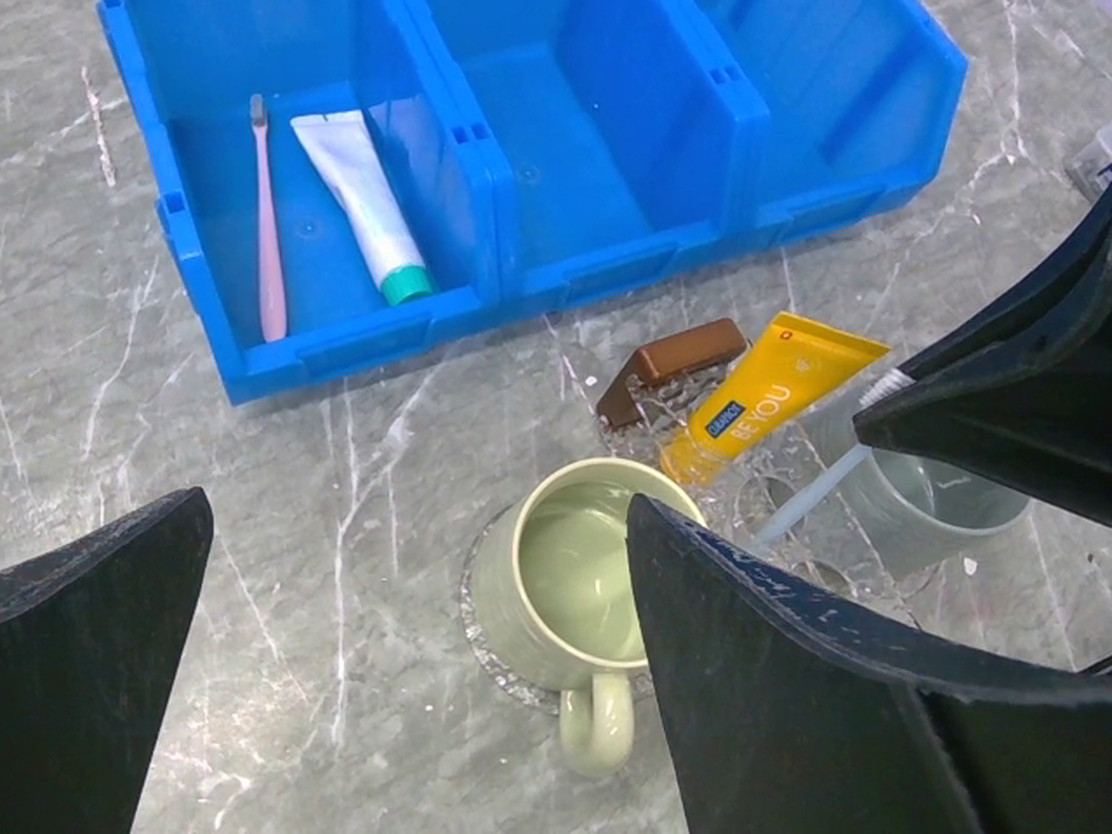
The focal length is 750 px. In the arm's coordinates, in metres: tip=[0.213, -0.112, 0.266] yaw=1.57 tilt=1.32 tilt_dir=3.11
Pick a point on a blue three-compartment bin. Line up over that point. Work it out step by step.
Blue three-compartment bin: pixel (235, 374)
Spot straight below the gripper: (374, 664)
Error right in the image ≈ -0.076 m
Error up in the image ≈ 0.129 m
Image right, in the arm's axes = (cos(yaw), sin(yaw)) = (cos(1.57), sin(1.57)) = (0.001, 1.000)
Image up, in the arm's axes = (-sin(yaw), cos(yaw)) = (-1.000, 0.001)
Move = error right × image right + error up × image up = -0.076 × (0.001, 1.000) + 0.129 × (-1.000, 0.001) = (-0.129, -0.076) m
Target = tip + move = (0.213, -0.112) + (-0.129, -0.076) = (0.084, -0.188) m
Length of the move = √((-0.129)² + (-0.076)²) = 0.150 m
Lined up to begin with (within 0.02 m)? 0.150 ≥ 0.02, so no
